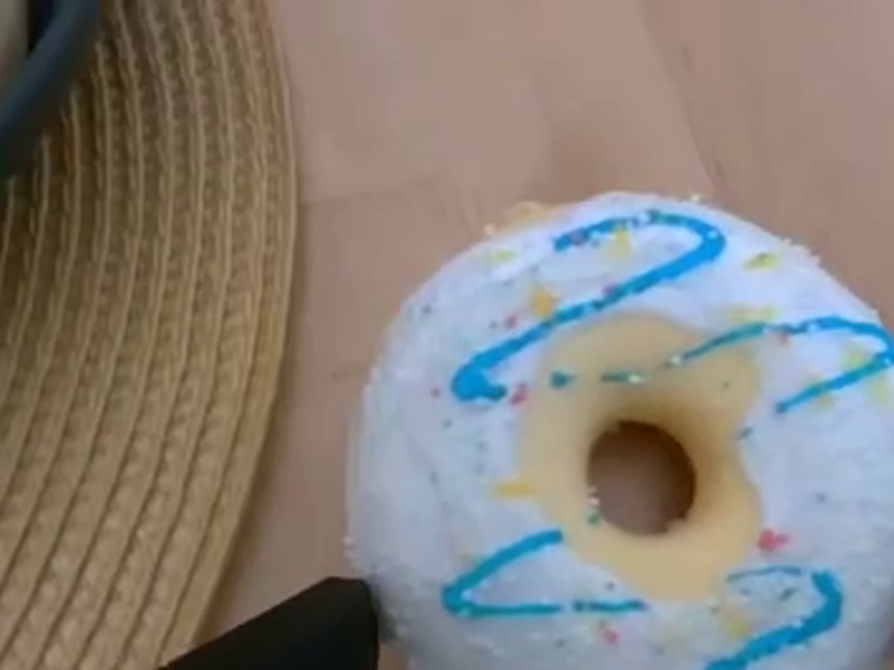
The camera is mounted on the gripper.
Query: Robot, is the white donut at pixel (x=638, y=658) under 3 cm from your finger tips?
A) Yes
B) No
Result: A)
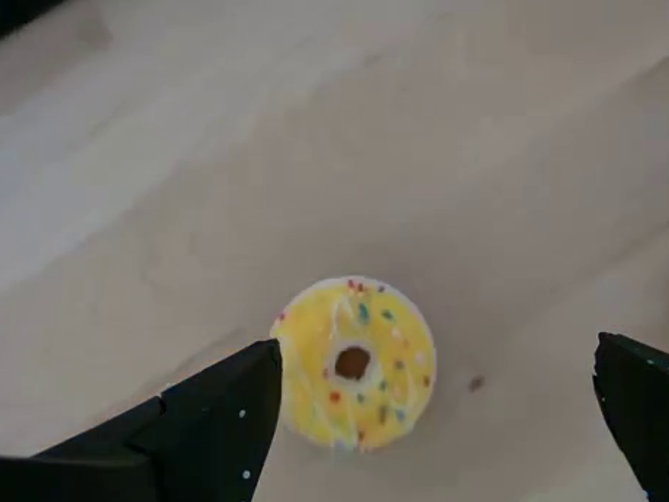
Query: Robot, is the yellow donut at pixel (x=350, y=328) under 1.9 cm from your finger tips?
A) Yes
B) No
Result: B)
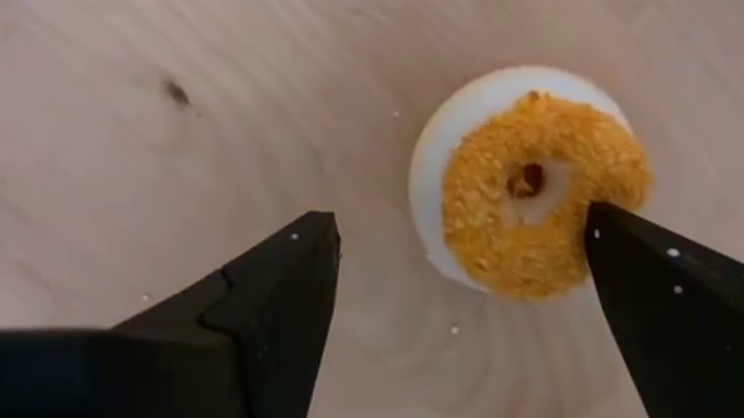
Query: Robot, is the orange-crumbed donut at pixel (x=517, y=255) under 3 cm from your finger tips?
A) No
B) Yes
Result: B)
